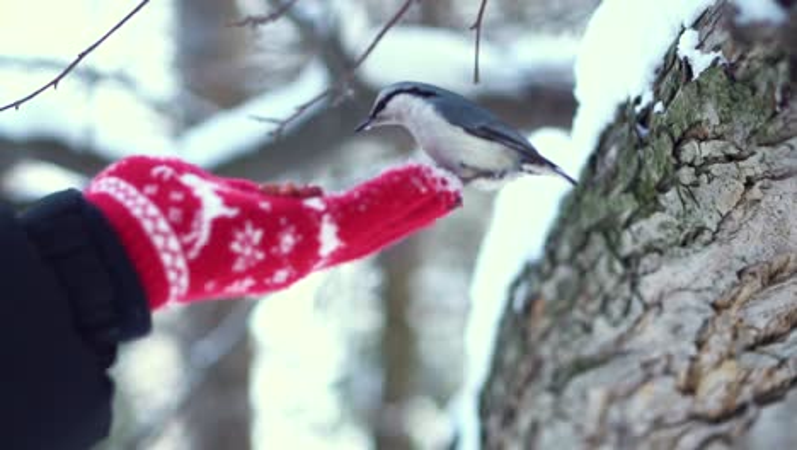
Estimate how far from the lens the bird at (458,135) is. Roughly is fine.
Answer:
834 mm
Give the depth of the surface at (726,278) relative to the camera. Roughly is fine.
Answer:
861 mm
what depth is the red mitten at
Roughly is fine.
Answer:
871 mm
